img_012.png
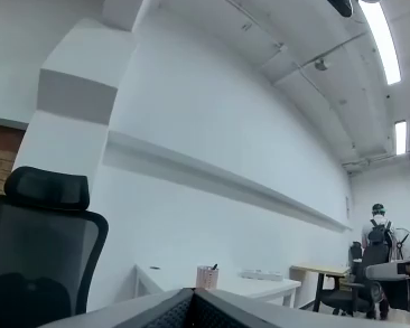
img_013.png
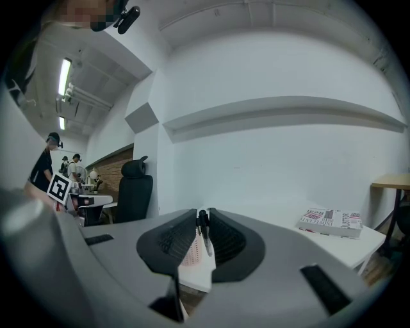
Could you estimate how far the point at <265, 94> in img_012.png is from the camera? 2.07 m, roughly.
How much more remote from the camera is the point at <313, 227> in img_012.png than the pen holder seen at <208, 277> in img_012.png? Just about 1.76 m.
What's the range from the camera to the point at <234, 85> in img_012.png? The point at <234, 85> in img_012.png sits about 1.71 m away.
